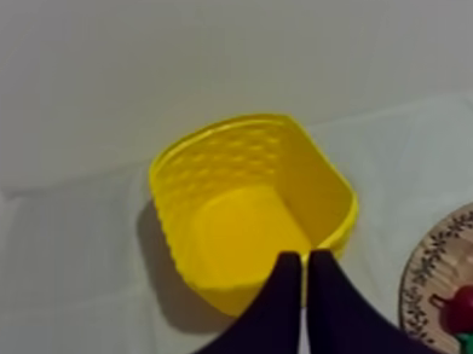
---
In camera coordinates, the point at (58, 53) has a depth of 59.3 cm.
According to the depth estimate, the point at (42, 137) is 66.7 cm from the camera.
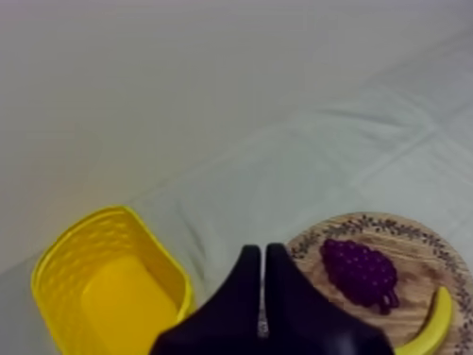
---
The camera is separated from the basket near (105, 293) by 53.4 cm.
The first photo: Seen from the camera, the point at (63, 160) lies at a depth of 69.8 cm.
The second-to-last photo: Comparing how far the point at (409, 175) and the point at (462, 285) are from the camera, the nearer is the point at (462, 285).
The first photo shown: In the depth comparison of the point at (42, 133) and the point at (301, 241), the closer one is the point at (301, 241).
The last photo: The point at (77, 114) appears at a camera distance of 50.7 cm.
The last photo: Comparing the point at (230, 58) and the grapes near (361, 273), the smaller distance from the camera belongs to the grapes near (361, 273).
